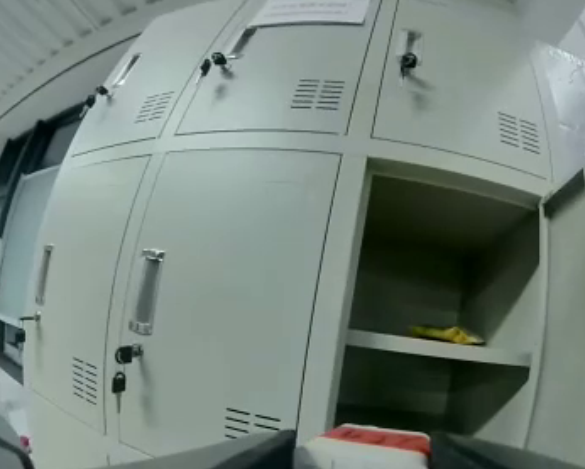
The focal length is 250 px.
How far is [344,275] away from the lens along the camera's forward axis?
0.270 m

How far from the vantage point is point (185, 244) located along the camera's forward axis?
1.099 feet

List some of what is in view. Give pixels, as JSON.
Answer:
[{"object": "open locker", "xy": [435, 334]}]

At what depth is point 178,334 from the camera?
0.979 feet

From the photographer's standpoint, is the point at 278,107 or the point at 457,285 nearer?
the point at 278,107

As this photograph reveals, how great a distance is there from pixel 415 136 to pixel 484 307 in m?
0.395

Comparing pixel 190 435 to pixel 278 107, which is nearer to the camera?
pixel 190 435

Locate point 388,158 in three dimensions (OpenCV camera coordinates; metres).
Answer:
(0.112, -0.098, 0.308)

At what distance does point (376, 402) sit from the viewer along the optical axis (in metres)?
0.544

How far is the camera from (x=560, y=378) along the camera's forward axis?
0.139 m

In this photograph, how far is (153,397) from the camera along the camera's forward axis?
0.283 m

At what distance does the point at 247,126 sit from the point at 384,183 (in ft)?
0.677

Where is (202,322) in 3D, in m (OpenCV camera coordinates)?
(-0.110, 0.098, 0.295)

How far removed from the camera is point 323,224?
0.972 feet

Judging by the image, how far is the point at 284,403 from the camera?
240 millimetres

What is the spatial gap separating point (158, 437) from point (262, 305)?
0.233 m

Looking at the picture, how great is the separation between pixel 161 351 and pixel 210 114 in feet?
1.118

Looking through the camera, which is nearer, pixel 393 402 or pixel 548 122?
pixel 548 122
